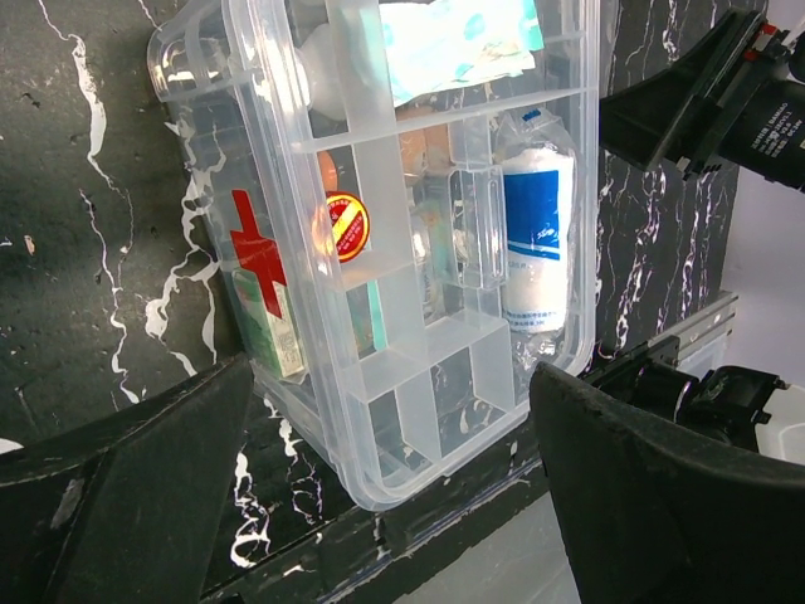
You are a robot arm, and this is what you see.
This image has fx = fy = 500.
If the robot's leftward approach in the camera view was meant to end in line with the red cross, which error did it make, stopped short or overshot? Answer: stopped short
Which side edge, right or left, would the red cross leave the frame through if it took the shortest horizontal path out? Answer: left
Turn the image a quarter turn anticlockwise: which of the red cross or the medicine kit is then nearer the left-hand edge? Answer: the medicine kit
